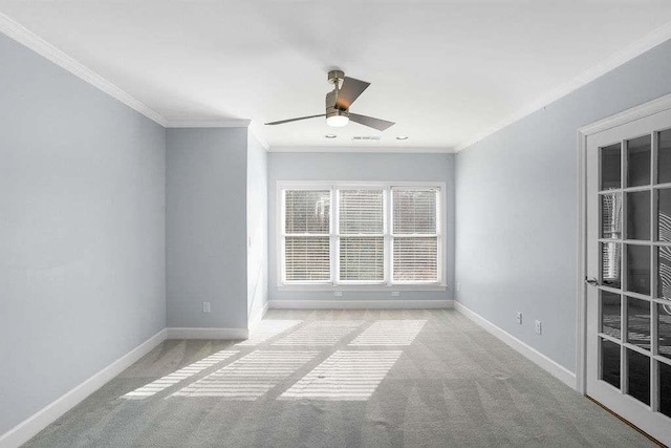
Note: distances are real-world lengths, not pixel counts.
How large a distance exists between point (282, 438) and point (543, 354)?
8.58 feet

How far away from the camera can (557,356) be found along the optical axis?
11.8 feet

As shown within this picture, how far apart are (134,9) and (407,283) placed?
526 centimetres

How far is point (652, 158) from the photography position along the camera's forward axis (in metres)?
2.57

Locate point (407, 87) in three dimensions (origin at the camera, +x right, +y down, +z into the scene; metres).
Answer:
(0.63, -1.20, 3.56)

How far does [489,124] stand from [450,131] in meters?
0.54

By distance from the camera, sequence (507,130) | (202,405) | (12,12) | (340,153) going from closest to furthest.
(12,12) < (202,405) < (507,130) < (340,153)

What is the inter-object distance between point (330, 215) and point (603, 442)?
14.9 feet

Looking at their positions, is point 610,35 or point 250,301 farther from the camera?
point 250,301

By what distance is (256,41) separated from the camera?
265cm

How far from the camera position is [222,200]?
15.7 ft

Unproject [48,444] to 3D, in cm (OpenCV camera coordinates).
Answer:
(-178, 136, 251)

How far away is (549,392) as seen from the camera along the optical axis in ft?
10.7

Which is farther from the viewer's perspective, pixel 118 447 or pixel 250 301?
pixel 250 301

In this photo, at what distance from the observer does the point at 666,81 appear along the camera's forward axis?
2477mm

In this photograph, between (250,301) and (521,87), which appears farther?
(250,301)

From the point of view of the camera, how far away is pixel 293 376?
363 centimetres

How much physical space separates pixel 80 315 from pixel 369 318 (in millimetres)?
3741

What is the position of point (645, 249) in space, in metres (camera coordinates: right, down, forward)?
(2.01, 0.16, 2.63)

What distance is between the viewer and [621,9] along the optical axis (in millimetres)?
2258

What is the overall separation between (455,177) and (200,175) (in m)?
3.91

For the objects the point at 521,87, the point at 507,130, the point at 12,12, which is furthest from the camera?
the point at 507,130

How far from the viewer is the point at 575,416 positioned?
2.88 meters
